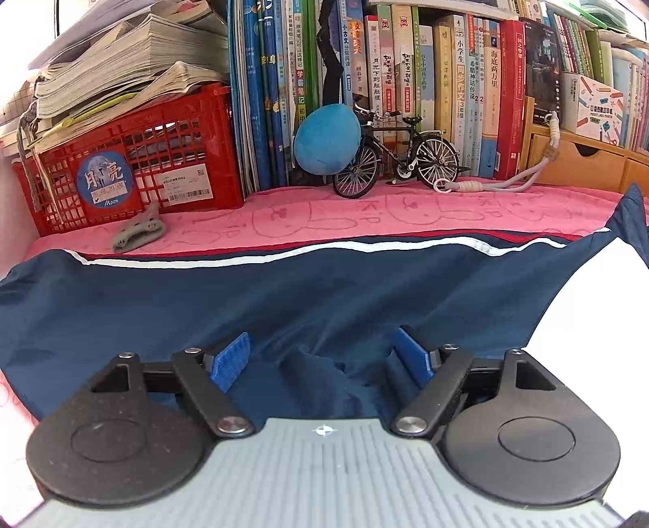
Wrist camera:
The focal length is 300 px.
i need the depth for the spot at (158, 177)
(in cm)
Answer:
Approximately 30.2 centimetres
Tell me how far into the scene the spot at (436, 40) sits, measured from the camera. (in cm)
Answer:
Approximately 28.1 centimetres
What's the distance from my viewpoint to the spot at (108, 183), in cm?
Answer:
Approximately 30.2 centimetres
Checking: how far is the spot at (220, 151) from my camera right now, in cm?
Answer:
Approximately 29.1 centimetres
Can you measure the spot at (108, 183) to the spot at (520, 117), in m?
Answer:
Approximately 0.527 metres
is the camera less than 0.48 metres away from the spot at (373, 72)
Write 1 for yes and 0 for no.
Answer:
1
